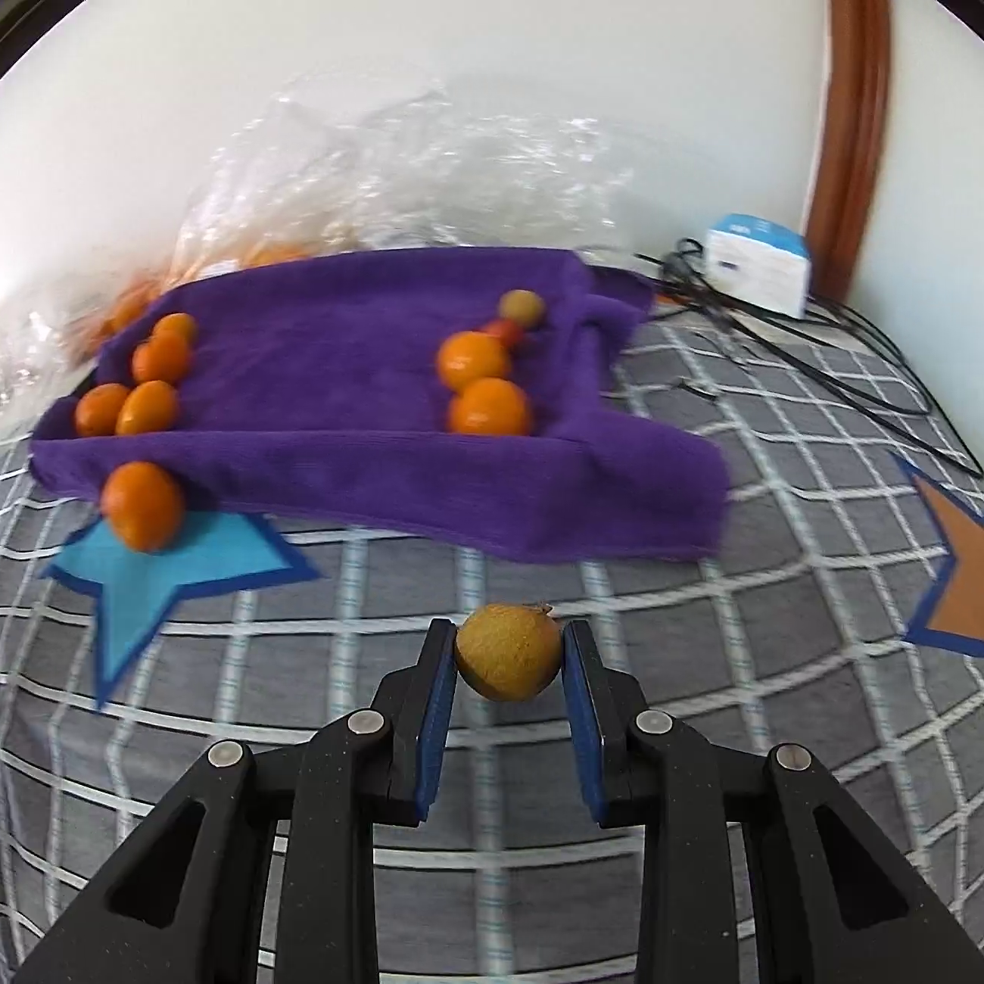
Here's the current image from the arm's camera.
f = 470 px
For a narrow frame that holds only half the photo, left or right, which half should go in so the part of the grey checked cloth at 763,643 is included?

right

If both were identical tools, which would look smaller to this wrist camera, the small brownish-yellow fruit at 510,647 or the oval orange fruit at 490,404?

the oval orange fruit

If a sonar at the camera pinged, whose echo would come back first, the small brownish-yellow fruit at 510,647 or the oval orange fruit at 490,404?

the small brownish-yellow fruit

